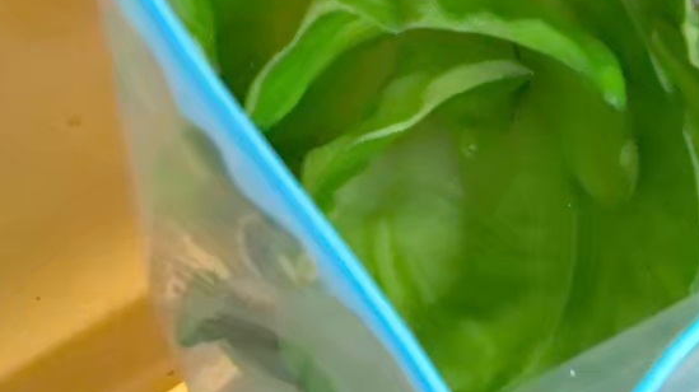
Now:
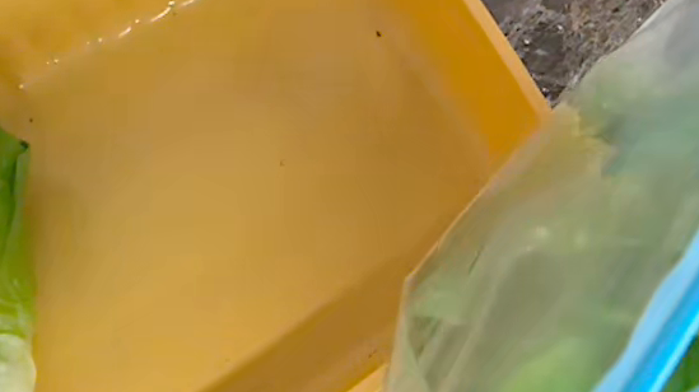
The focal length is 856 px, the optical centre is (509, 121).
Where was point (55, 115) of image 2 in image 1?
out of view
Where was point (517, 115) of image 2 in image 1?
hidden
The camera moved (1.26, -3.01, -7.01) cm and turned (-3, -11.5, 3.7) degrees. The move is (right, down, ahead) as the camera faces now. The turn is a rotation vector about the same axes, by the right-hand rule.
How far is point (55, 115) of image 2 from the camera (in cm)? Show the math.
Match in image 1: out of view, so can't triangulate
Depth by eye ≈ 43.7 cm
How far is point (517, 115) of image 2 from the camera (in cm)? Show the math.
Match in image 1: hidden, so can't triangulate
Depth by eye ≈ 41.3 cm
